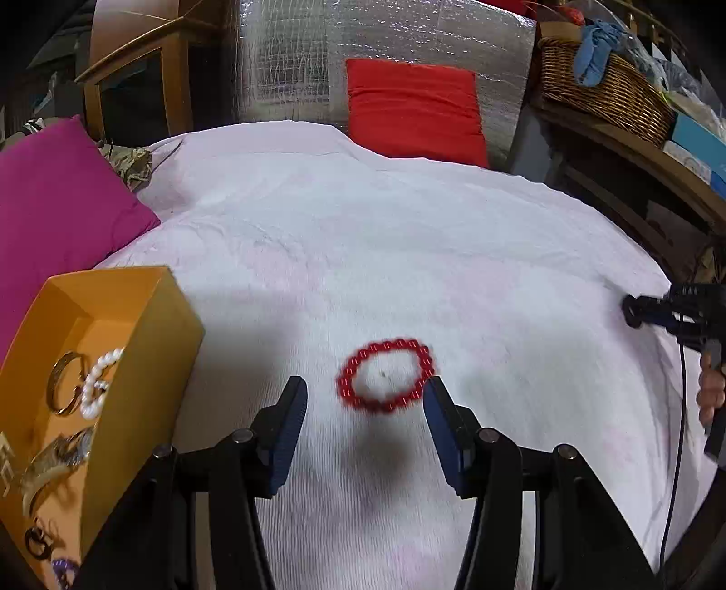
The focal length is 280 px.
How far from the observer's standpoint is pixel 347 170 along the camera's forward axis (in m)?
0.396

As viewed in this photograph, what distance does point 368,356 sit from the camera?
0.187m

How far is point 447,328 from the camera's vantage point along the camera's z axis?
204mm

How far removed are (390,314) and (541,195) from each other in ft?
1.662

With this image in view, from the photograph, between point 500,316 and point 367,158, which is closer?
point 500,316

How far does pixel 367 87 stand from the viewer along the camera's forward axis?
61.2 centimetres

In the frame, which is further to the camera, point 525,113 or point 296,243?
point 525,113

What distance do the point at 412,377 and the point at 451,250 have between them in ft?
0.483

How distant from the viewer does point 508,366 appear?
18.0cm

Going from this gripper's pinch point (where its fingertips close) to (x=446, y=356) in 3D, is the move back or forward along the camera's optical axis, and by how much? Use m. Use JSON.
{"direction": "forward", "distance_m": 0.057}

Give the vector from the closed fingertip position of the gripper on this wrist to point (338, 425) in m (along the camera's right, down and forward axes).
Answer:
(-0.013, 0.031, 0.021)

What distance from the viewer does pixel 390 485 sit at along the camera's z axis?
12.7 centimetres

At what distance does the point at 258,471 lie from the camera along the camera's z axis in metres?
0.068

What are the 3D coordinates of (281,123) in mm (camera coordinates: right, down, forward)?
(-173, -402, 479)

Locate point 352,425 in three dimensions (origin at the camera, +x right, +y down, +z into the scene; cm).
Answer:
(-0.6, 6.6, 15.2)

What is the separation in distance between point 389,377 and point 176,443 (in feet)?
0.468

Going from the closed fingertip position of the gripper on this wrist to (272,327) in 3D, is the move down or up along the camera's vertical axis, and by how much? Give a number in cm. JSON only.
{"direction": "up", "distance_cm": 2.3}

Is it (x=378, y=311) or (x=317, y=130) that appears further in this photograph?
(x=317, y=130)

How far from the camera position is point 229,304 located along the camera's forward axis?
20.6cm

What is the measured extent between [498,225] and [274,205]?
29.7 cm

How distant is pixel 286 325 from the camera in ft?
0.653

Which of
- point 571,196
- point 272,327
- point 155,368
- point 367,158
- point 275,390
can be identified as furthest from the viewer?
point 571,196

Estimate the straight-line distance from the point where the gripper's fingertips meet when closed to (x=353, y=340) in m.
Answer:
0.067

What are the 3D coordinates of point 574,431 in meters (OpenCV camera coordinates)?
(0.148, 0.084, 0.139)

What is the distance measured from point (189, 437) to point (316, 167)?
1.361 ft

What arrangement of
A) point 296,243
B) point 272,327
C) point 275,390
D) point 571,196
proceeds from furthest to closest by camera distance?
1. point 571,196
2. point 296,243
3. point 272,327
4. point 275,390

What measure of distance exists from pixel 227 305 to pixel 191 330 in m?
0.049
